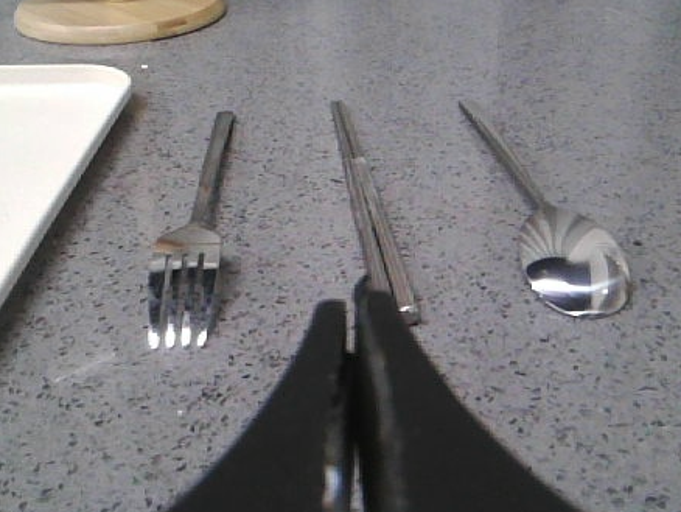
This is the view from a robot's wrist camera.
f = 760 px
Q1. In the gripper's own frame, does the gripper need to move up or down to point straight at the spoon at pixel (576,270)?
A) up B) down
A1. B) down

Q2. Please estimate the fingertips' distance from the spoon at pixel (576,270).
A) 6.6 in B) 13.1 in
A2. A) 6.6 in

